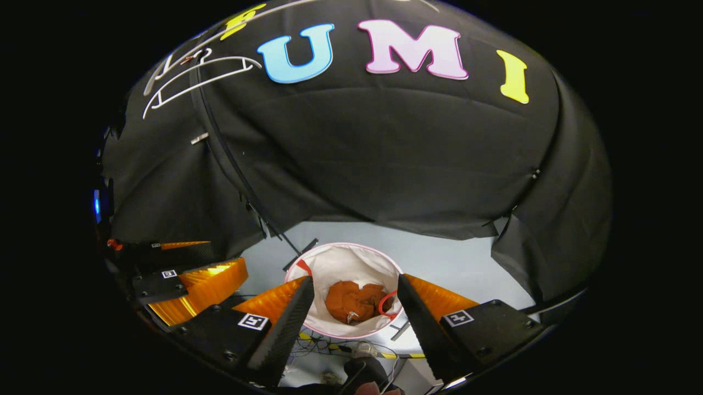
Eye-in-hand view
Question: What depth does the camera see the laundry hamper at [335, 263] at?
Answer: 67.1 cm

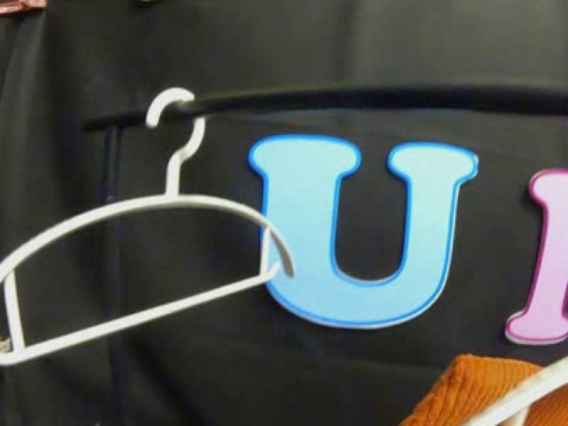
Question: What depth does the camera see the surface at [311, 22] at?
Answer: 64.7 cm

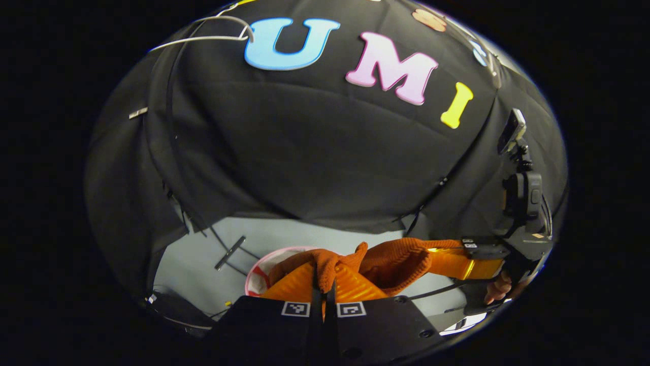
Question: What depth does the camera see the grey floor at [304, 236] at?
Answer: 95.6 cm

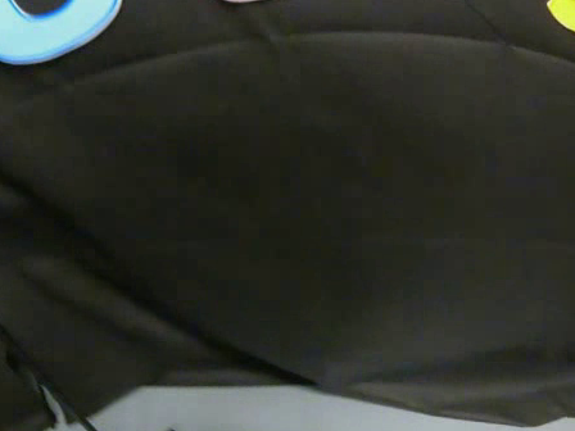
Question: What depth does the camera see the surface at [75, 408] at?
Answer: 98.3 cm

